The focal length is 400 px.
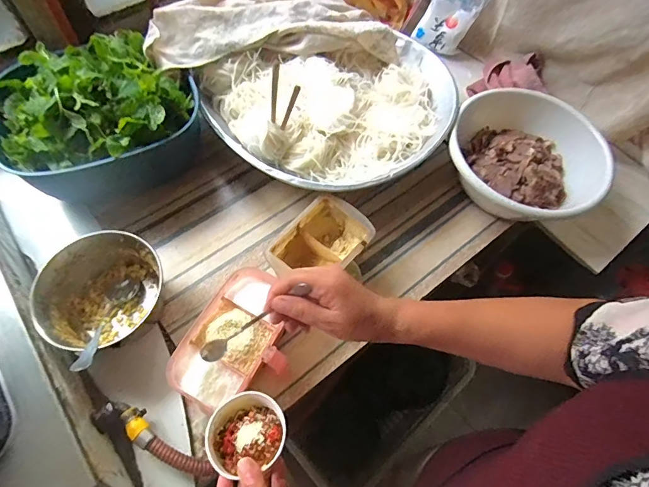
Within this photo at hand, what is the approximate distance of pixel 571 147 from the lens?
2.272ft

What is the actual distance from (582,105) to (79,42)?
2.984ft

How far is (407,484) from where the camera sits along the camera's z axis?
2.806 ft

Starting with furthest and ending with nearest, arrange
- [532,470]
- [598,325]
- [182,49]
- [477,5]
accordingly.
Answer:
[477,5] → [182,49] → [598,325] → [532,470]

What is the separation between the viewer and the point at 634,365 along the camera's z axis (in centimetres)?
27.4

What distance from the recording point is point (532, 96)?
690 mm

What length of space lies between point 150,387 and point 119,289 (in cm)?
14.3

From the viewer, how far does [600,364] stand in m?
0.304

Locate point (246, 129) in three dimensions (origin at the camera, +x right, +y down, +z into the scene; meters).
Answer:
(-0.124, -0.182, 0.642)

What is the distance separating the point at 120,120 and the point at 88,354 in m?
0.312

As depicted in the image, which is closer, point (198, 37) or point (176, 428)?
point (176, 428)

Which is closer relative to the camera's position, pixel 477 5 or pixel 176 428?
pixel 176 428

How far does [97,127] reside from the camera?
0.567 m

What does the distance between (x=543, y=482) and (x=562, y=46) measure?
73.7cm

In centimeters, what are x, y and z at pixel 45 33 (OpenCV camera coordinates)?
(-46.2, -34.7, 66.8)

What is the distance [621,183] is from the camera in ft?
2.358

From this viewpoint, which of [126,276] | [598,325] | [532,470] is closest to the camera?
[532,470]

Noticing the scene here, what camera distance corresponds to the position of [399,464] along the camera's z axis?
85.5cm

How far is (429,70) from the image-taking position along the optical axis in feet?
2.365

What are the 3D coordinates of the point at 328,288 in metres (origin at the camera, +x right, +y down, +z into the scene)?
(0.004, 0.041, 0.371)

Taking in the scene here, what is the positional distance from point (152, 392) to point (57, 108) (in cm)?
40.6

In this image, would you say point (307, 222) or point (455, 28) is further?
point (455, 28)

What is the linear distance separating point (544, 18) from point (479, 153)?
10.70 inches
